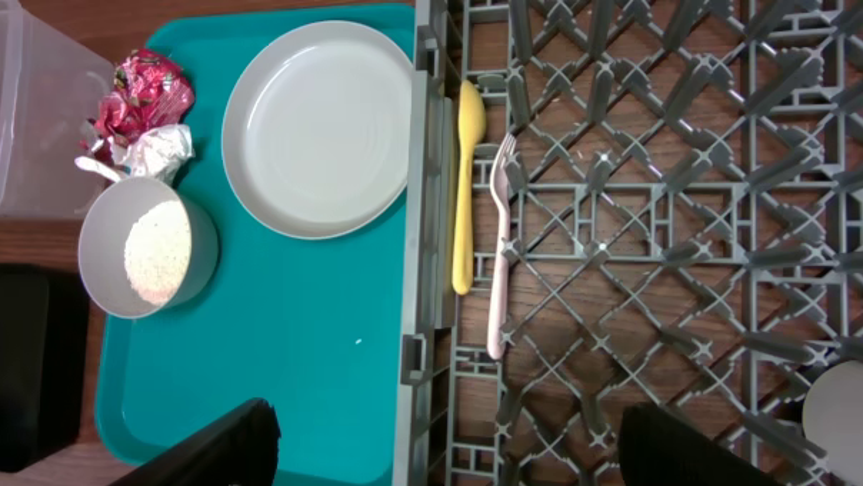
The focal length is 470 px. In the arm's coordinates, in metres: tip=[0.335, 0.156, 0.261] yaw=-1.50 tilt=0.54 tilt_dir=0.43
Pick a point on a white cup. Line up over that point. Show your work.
White cup: pixel (139, 193)
Where the gripper would land: (519, 327)
Offset right in the picture ≈ -0.335 m
Offset up in the picture ≈ 0.111 m
Picture right, in the arm's axes = (cos(yaw), sin(yaw)) = (cos(-1.50), sin(-1.50)) = (0.071, -0.997)
Picture up, in the arm's axes = (-sin(yaw), cos(yaw)) = (0.997, 0.071)
Move = offset right × picture right + offset up × picture up = -0.335 × (0.071, -0.997) + 0.111 × (0.997, 0.071) = (0.087, 0.342) m
New position = tip + move = (0.335, 0.156) + (0.087, 0.342) = (0.422, 0.498) m
Length of the move = √(0.087² + 0.342²) = 0.353 m
Lined up already (within 0.02 m)? 0.353 ≥ 0.02, so no
